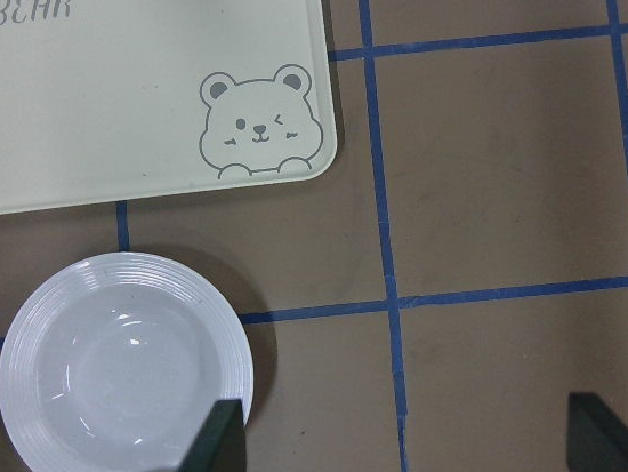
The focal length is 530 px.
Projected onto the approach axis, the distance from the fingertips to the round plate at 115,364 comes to 0.316 m.
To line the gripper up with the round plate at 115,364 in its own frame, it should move 0.240 m left and 0.114 m down.
